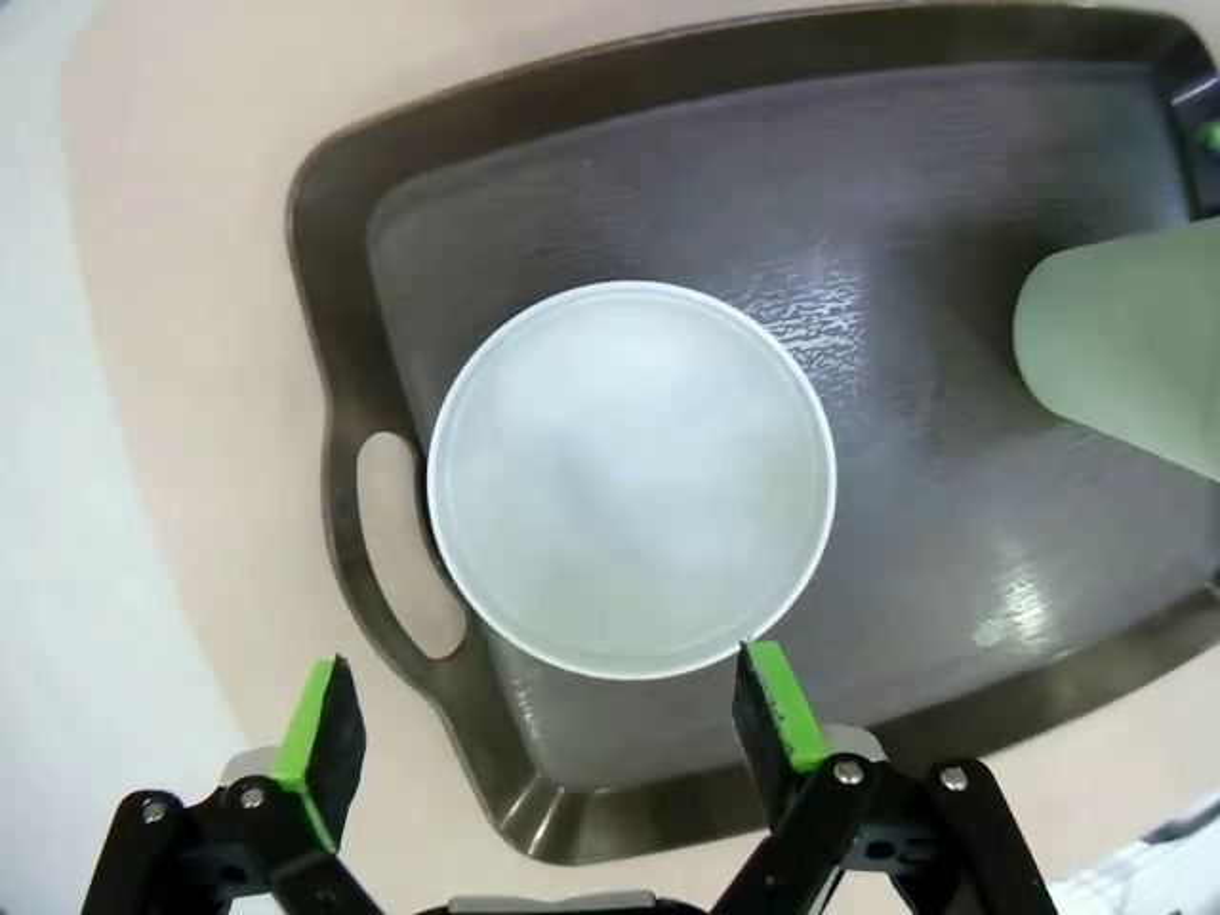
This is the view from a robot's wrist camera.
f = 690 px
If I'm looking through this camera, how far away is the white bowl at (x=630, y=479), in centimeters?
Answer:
22.2
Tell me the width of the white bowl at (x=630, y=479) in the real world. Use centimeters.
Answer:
11.6
